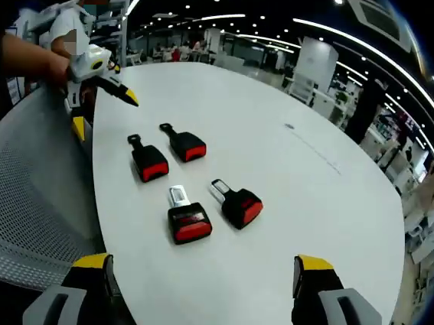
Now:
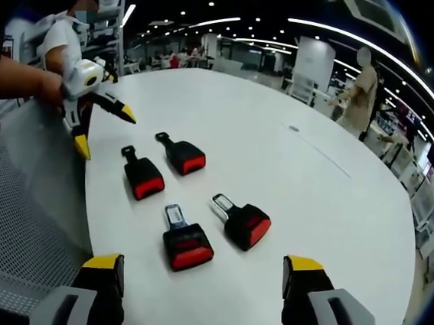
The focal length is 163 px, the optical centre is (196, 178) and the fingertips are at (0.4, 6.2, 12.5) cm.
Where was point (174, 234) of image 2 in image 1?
[178, 211]
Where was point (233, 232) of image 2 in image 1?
[229, 212]
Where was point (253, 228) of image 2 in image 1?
[247, 209]
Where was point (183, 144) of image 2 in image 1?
[186, 134]
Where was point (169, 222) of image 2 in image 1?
[173, 201]
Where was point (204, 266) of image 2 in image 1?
[203, 240]
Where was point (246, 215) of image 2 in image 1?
[240, 198]
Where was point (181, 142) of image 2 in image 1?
[184, 133]
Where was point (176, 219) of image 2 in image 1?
[179, 198]
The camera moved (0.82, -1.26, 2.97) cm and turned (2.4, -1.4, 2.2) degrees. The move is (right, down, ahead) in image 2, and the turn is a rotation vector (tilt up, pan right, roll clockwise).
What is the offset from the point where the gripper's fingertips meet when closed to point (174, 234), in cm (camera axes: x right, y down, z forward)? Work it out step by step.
Match in image 1: (178, 211)
Lens distortion: too large to triangulate
Estimated depth ≈ 17.8 cm
Right of the camera ≈ -2.6 cm
Down from the camera ≈ 6.5 cm
From the fingertips = (right, down, depth) − fingertips = (-2.6, 6.5, 17.8) − (0.4, 6.2, 12.5) = (-3.0, 0.3, 5.3) cm
Between the fingers? no
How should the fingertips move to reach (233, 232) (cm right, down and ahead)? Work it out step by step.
Match in image 1: (229, 212)
Lens distortion: too large to triangulate
Estimated depth ≈ 19.5 cm
Right of the camera ≈ 4.7 cm
Down from the camera ≈ 6.8 cm
From the fingertips = (right, down, depth) − fingertips = (4.7, 6.8, 19.5) − (0.4, 6.2, 12.5) = (4.3, 0.6, 7.0) cm
Between the fingers? no
